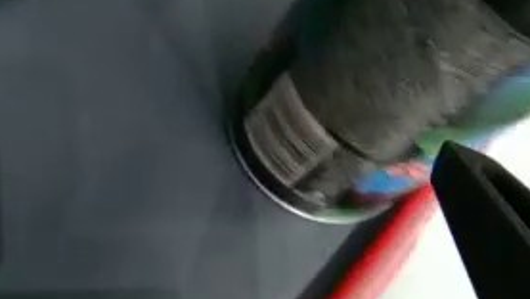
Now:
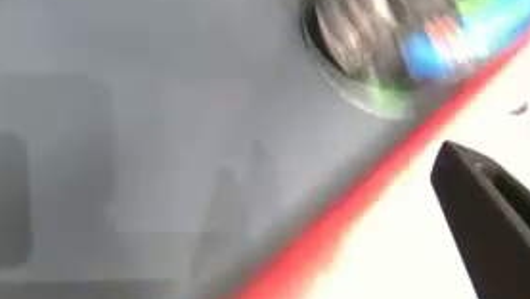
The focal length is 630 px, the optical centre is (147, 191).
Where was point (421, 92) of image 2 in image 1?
[380, 205]
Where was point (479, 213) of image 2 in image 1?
on the gripper
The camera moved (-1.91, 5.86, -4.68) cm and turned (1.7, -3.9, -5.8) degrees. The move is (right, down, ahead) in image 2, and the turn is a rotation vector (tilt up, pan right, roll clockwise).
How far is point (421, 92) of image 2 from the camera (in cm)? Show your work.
Same point in image 1: (380, 205)
Lens distortion: small
Corrected for the turn = (380, 205) rotated by (-1.7, 3.9, 5.8) degrees = (427, 251)
Disparity in y = 251 - 92 = 159 px
Pixels from centre = 251 - 191 = 60 px
Depth = (focal length * move down - pixels from centre * move ahead) / disparity = (630 * 5.86 - 60 * (-4.68)) / 159 = (3691.8 - (-280.8)) / 159 = 3972.6 / 159 = 25.0 cm
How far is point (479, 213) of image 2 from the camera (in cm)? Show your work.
Same point in image 1: it moves with the camera, so can't triangulate
Depth ~ 11.1 cm
